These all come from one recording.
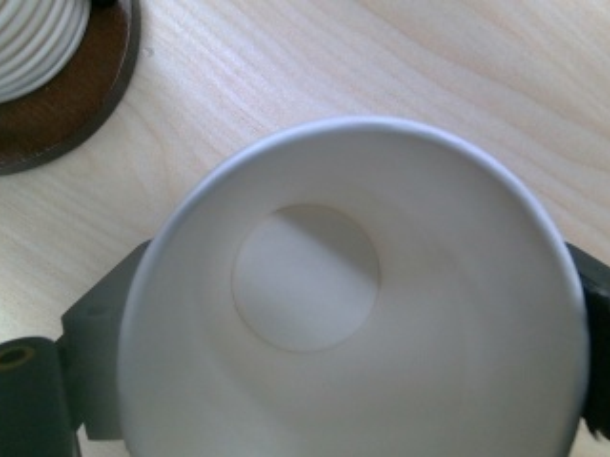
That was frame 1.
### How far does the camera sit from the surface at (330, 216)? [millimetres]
Around 138 mm.

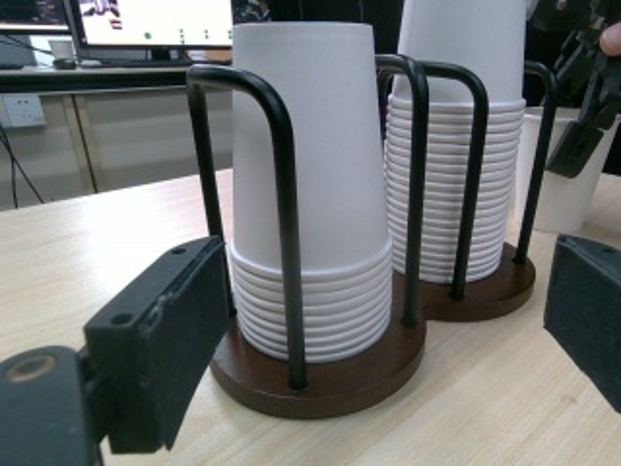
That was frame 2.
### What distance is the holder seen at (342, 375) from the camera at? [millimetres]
Roughly 173 mm from the viewpoint.

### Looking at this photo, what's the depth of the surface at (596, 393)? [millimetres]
Somewhere near 169 mm.

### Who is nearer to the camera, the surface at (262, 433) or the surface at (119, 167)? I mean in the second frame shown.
The surface at (262, 433) is in front.

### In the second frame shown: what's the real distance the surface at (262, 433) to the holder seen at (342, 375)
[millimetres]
My estimate is 38 mm.

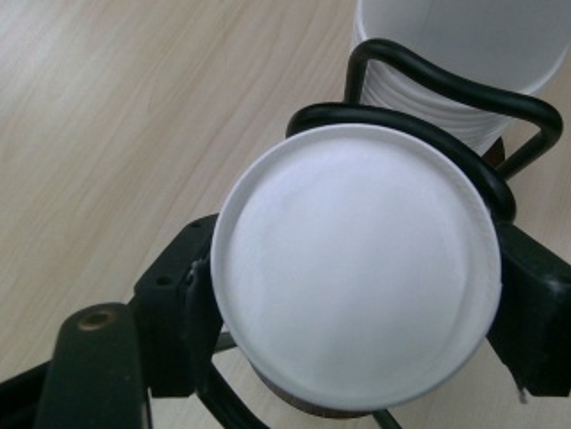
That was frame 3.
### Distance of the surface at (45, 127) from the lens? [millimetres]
It's 268 mm away.

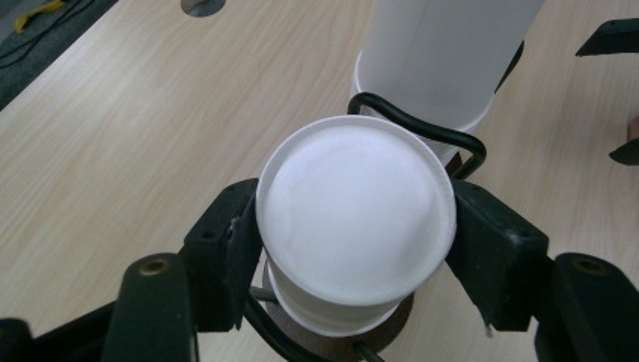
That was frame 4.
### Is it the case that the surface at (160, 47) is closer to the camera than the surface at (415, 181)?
no

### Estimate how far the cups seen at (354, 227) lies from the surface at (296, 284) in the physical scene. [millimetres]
My estimate is 20 mm.

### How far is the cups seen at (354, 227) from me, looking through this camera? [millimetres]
I'd say 84 mm.

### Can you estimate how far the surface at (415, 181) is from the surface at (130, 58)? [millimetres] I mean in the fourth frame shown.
Somewhere around 344 mm.

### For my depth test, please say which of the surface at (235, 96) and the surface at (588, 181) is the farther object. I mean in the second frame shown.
I think the surface at (588, 181).

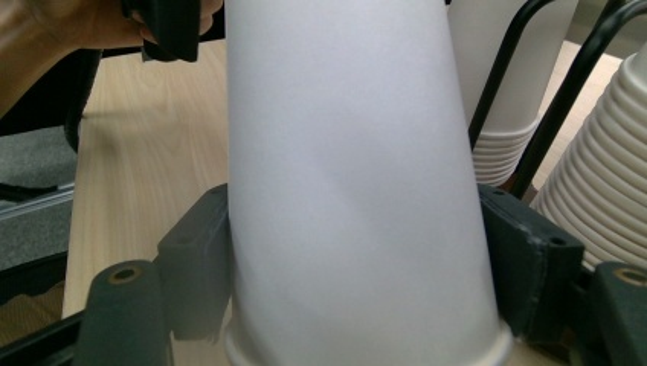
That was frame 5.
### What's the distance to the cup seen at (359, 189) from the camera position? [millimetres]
That's 56 mm.

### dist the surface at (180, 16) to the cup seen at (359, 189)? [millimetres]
Around 78 mm, point to point.

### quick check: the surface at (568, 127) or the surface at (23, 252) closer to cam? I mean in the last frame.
The surface at (568, 127) is closest.

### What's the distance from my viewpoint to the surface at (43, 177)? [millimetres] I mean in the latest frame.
I'd say 1164 mm.

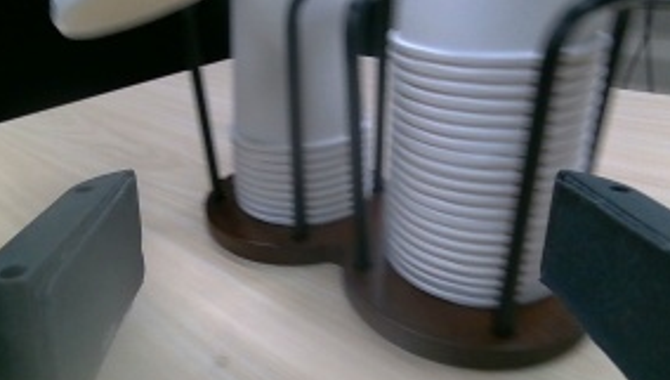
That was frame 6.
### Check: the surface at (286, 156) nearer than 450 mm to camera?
yes

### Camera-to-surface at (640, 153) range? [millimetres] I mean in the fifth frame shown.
Estimated at 114 mm.

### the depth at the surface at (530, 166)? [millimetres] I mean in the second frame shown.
About 321 mm.

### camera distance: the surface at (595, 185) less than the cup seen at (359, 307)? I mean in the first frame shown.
no

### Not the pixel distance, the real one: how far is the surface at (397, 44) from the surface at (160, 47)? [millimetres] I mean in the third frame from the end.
290 mm

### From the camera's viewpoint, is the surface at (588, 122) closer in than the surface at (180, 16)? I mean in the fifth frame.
no

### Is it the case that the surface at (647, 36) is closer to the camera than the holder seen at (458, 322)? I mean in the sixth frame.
no

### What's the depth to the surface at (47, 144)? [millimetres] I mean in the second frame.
Maybe 1430 mm.

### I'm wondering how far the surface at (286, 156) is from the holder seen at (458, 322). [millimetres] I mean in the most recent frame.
Just about 105 mm.

